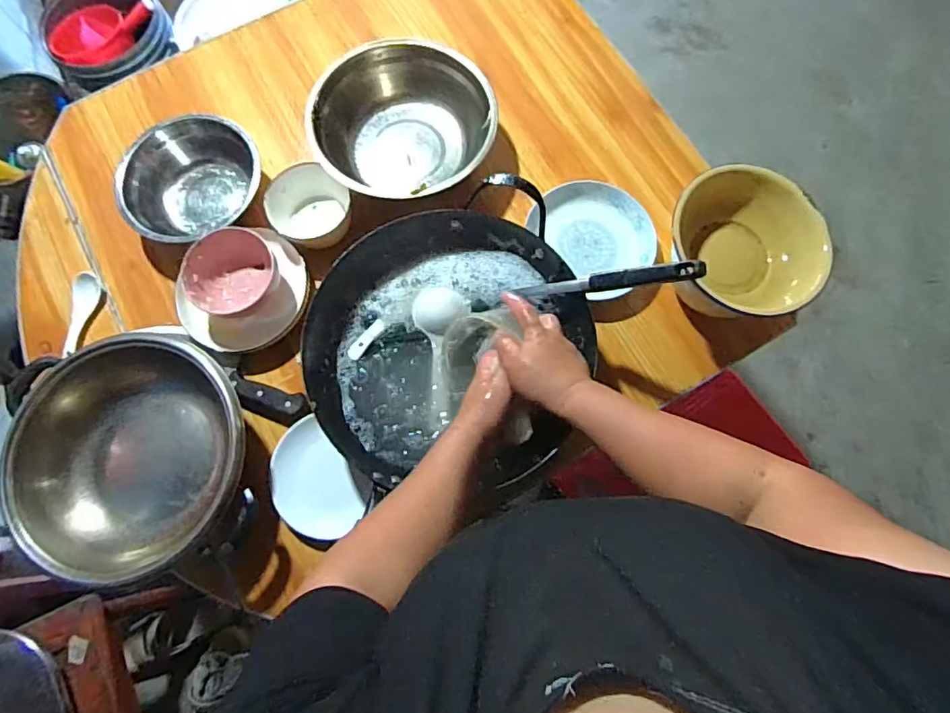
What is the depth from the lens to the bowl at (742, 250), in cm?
67.8
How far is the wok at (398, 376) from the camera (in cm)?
65.8
